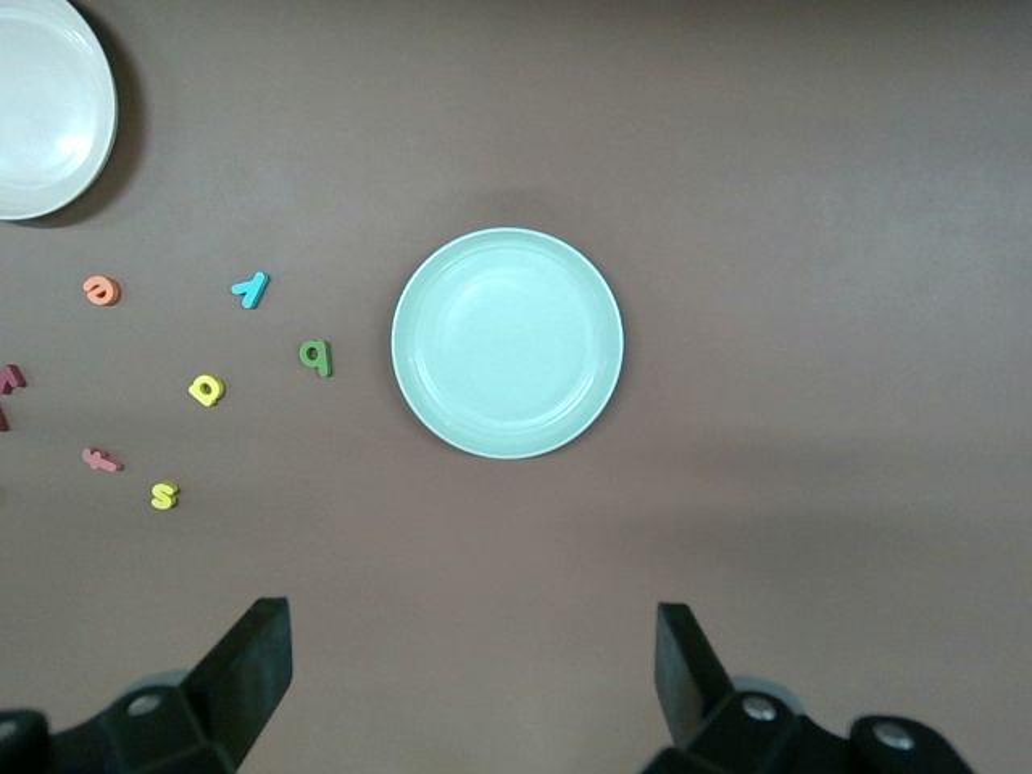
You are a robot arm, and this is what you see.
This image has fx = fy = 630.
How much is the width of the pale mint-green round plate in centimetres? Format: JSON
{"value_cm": 20.0}
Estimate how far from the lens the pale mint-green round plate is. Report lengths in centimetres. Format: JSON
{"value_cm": 55.7}
